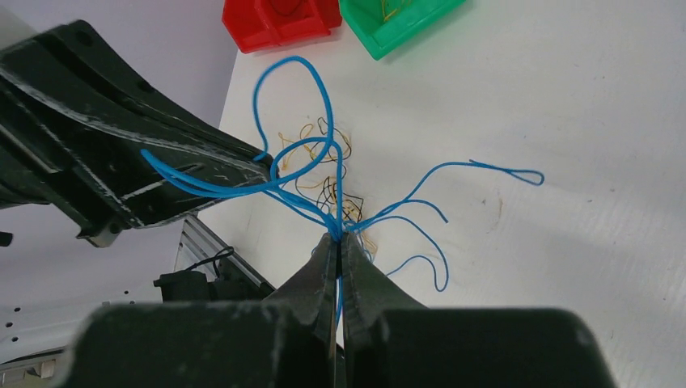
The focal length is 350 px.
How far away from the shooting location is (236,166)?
0.18 meters

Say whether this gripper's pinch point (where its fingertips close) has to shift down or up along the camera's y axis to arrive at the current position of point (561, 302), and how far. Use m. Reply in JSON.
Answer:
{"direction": "down", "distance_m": 0.073}

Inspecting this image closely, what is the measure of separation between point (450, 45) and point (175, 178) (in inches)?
12.84

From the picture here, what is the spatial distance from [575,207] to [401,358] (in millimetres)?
320

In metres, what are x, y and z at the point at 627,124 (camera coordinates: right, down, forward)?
(0.226, -0.053, 0.266)

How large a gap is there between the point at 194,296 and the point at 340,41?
47.1cm

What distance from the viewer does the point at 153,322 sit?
0.105 feet

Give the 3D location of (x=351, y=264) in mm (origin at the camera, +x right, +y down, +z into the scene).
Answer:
(4, 21, 103)

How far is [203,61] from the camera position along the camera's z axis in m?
0.75

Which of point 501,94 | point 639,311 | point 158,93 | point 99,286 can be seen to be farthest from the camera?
point 99,286

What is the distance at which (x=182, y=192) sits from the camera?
194 millimetres

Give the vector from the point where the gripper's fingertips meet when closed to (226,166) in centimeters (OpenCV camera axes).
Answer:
(-5.6, -3.1, 3.1)

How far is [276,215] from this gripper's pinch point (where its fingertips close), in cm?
43.7

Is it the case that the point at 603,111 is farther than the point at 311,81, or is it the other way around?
the point at 311,81

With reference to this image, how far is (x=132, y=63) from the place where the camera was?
666mm

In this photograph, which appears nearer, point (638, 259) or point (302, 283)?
point (302, 283)

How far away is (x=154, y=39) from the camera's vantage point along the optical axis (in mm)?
675

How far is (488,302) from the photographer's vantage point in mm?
325

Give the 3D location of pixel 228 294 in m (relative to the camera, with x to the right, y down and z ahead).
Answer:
(-0.184, 0.171, 0.587)

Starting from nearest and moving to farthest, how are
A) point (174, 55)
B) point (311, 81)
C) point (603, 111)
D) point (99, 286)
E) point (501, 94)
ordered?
1. point (603, 111)
2. point (501, 94)
3. point (311, 81)
4. point (174, 55)
5. point (99, 286)

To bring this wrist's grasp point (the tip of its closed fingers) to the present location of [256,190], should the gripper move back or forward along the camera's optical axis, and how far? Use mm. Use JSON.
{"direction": "forward", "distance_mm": 36}

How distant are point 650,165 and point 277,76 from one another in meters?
0.53

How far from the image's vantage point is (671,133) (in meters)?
0.25

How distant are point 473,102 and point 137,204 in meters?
0.32

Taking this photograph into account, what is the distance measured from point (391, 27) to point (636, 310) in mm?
345

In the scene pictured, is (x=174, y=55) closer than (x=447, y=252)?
No

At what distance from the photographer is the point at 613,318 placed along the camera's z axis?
25.9 cm
